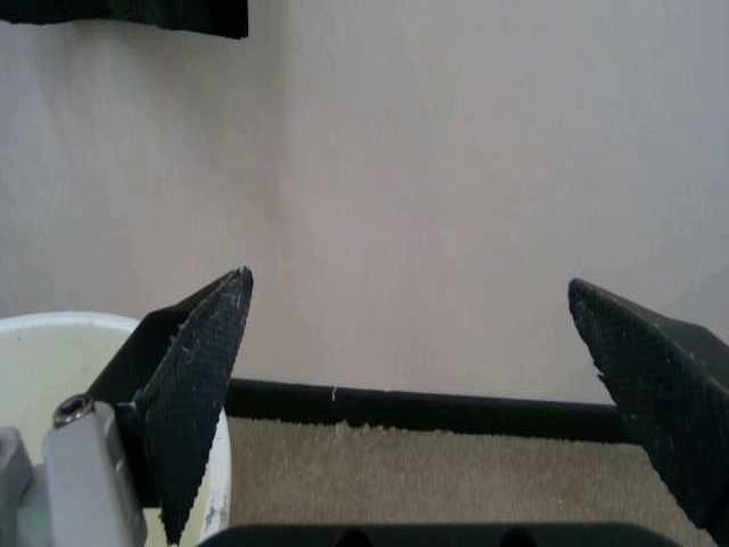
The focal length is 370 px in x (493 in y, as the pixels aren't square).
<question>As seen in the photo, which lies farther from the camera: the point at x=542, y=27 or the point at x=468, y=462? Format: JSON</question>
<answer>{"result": "point at x=468, y=462"}</answer>
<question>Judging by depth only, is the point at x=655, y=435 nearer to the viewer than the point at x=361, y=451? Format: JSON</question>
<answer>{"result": true}</answer>
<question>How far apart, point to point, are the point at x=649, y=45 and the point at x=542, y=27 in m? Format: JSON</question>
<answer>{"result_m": 0.108}</answer>
